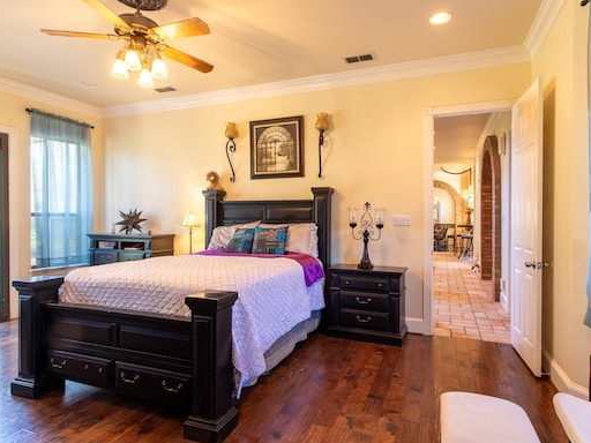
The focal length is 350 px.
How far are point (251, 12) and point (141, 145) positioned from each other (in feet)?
10.4

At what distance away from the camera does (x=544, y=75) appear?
2.94 meters

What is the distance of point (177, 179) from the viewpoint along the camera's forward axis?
5.05m

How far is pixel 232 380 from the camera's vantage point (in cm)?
207

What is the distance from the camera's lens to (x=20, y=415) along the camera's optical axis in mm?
2235

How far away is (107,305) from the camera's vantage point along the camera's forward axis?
239 centimetres

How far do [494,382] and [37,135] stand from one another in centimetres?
577

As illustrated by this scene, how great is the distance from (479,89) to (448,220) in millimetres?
11634

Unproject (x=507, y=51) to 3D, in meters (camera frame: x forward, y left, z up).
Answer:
(3.39, -2.08, 1.67)

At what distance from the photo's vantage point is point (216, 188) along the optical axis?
4698 millimetres

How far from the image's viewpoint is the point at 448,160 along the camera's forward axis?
10.5 metres

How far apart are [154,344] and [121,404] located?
0.62 metres

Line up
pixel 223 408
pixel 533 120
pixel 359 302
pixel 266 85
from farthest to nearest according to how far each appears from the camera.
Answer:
pixel 266 85, pixel 359 302, pixel 533 120, pixel 223 408

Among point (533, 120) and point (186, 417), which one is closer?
point (186, 417)

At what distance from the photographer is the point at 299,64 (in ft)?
12.4

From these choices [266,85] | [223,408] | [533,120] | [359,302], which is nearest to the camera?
[223,408]

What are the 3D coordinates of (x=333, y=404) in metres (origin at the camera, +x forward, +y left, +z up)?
(2.32, -0.25, -1.22)

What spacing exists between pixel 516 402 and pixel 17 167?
18.9ft

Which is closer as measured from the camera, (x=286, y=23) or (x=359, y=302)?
(x=286, y=23)

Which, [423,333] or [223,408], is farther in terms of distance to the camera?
[423,333]

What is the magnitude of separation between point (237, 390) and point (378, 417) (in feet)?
2.92

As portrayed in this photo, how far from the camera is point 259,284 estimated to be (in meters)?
2.42

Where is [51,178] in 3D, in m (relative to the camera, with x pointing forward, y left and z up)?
(4.89, 3.28, 0.58)
